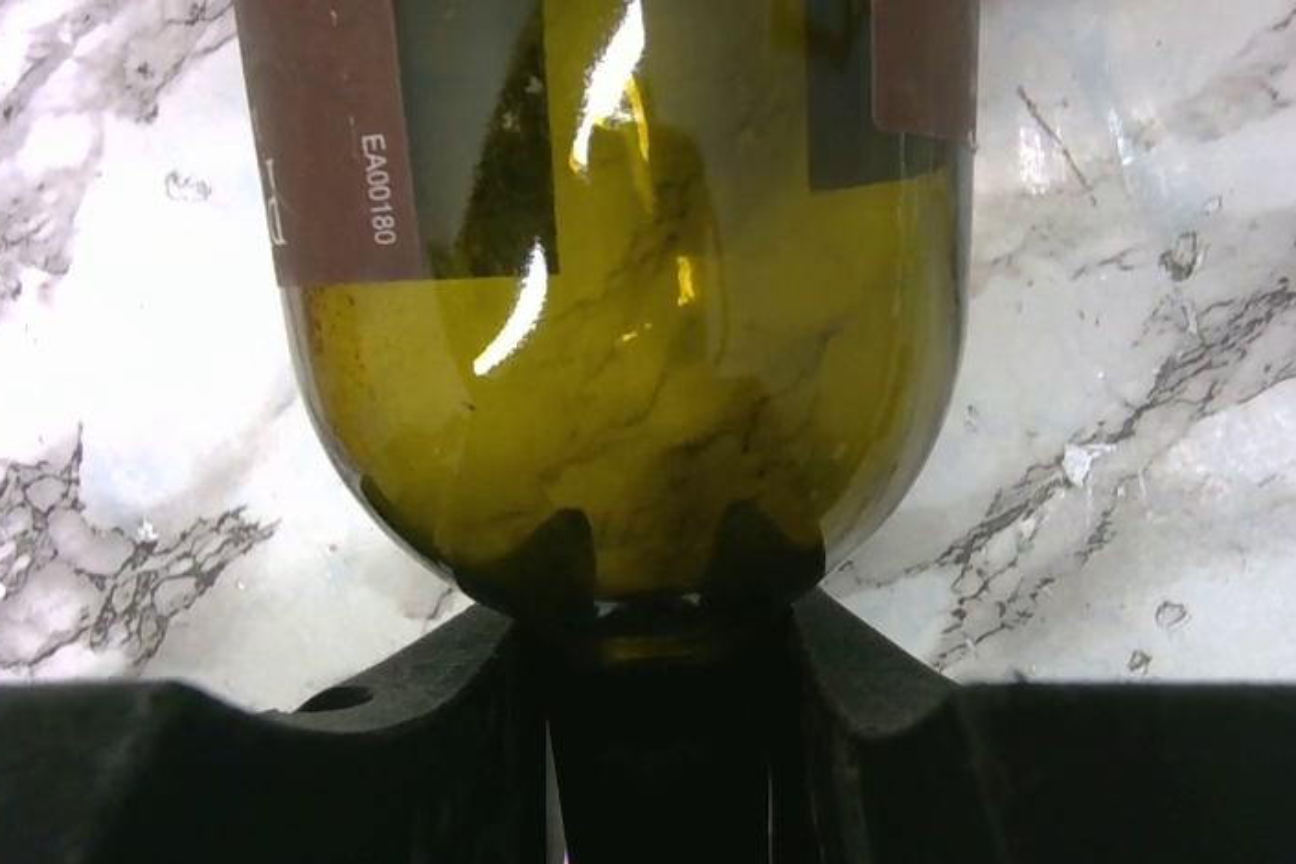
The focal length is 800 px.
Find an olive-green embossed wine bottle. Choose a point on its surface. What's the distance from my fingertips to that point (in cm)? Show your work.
Where the fingertips would meet: pixel (673, 548), depth ≈ 14.9 cm
Olive-green embossed wine bottle: pixel (618, 197), depth ≈ 7.4 cm
Ahead = object depth - fingertip depth = 7.4 - 14.9 = -7.5 cm
Right of the fingertips ≈ -0.3 cm
Down from the fingertips ≈ -4.2 cm
Distance = √(ahead² + right² + down²) = √((-7.5)² + (-0.3)² + (-4.2)²) = 8.6 cm
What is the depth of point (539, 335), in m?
0.078
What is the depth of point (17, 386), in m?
0.204
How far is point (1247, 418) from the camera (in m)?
0.154
